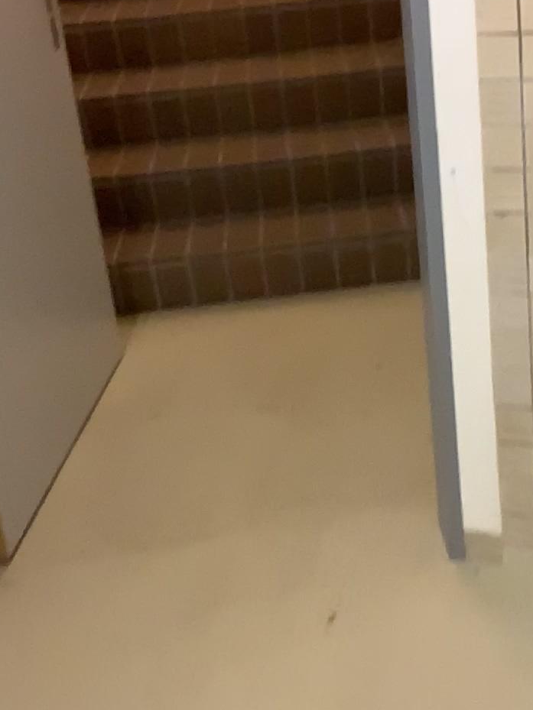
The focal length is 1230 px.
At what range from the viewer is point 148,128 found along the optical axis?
394cm

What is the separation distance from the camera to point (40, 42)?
291 centimetres

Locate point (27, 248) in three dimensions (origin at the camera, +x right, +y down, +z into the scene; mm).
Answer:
(-528, -238, 2763)

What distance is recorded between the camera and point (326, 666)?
2175 mm

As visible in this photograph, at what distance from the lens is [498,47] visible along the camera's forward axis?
187 centimetres

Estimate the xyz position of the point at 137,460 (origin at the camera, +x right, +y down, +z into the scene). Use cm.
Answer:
(-30, 24, 290)

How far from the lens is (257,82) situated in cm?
398

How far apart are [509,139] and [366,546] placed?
0.93m

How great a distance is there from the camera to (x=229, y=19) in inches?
160

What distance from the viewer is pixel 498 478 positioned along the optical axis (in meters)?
2.23

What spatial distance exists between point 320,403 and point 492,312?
3.32ft

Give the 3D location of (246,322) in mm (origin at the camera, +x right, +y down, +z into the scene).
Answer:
(-57, -91, 3492)

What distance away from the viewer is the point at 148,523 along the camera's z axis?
2654 mm

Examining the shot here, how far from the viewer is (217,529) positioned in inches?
102
